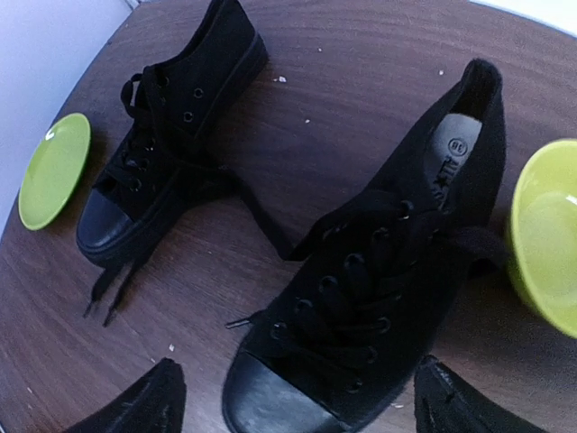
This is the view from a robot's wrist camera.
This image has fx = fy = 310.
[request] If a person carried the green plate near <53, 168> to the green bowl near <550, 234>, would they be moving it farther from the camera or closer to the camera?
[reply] closer
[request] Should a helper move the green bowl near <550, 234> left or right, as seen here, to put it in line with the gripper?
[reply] left
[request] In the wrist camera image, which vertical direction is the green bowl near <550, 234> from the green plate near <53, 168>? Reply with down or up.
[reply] down
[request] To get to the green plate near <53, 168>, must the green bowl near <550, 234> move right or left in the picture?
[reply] left
